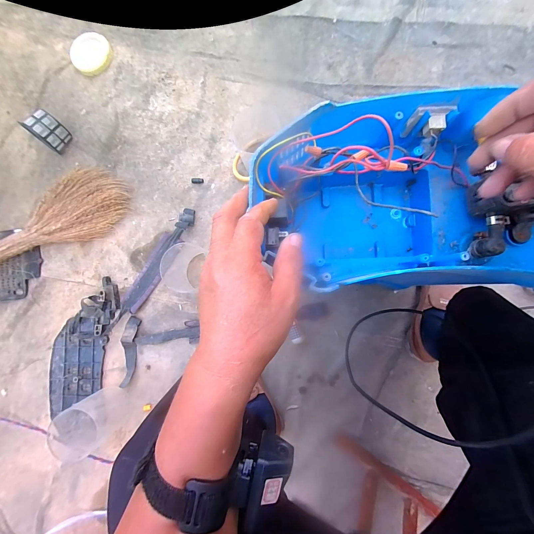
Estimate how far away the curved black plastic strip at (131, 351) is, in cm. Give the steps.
Edge pixels: (132, 315), (124, 387)
Physical size ≈ 20.9 cm
Apparent size = √((132 − 124)² + (387 − 315)²) = 72 px
Focal length ≈ 250 px
Distance from the camera = focal length × physical size ÷ apparent size = 250 × 20.9 ÷ 72 = 72.6 cm
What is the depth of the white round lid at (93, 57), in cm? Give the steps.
Edge pixels: (90, 31), (90, 76)
Physical size ≈ 14.1 cm
Apparent size = 76 − 31 = 45 px
Distance from the camera = focal length × physical size ÷ apparent size = 250 × 14.1 ÷ 45 = 78.3 cm
